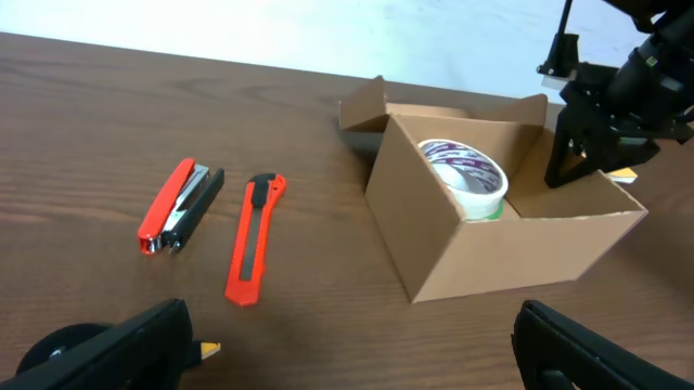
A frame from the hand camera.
[request] If the end effector travels 5 in straight along where it's pointed, does it stop short of the orange-red box cutter @ (266, 187)? True or false?
[reply] True.
[request] How far sideways must you move the gripper to be aligned with the orange-red box cutter @ (266, 187)? I need it in inches.
[reply] 3.2 in left.
[request] How far is the roll @ (473, 177) from my fingertips? I need it in inches.
[reply] 10.7 in.
